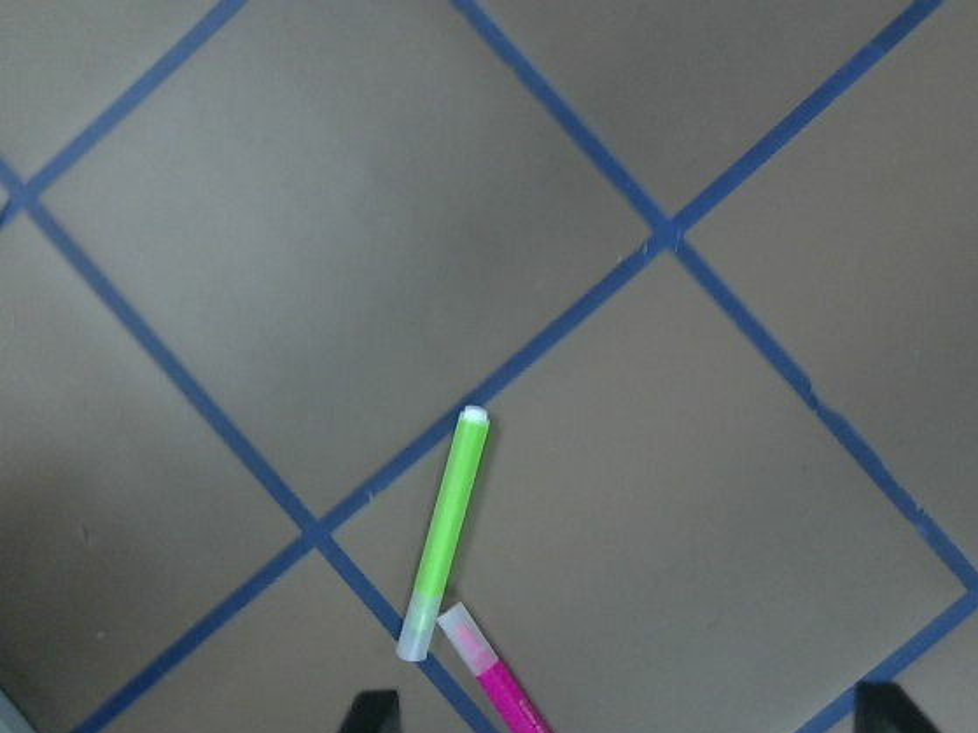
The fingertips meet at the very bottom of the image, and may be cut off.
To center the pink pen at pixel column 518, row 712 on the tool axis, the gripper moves 3.5cm left and 11.8cm down.
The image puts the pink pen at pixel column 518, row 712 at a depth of 41.3cm.
